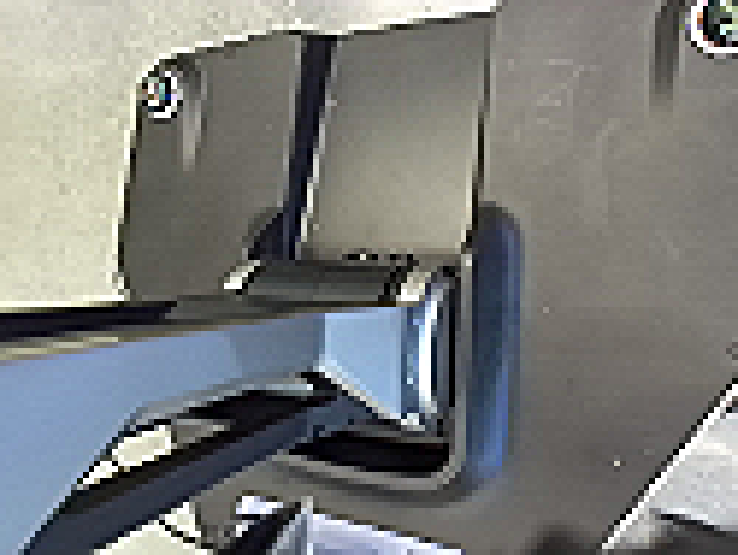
the spot at pixel (481, 115) vs the spot at pixel (735, 121) farther ... The spot at pixel (481, 115)
direct distance the spot at pixel (8, 327)–the spot at pixel (735, 274) ... 15.8 in
measured depth of the spot at pixel (463, 67) ... 19.6 in
front-most of the spot at pixel (687, 126), the spot at pixel (8, 327) ... The spot at pixel (8, 327)
the spot at pixel (735, 274) depth (from camera) ... 13.4 in
straight-line distance the spot at pixel (735, 121) to the spot at pixel (422, 274) ... 9.4 in
the spot at pixel (481, 115) to the spot at pixel (687, 126) dist ... 6.7 in
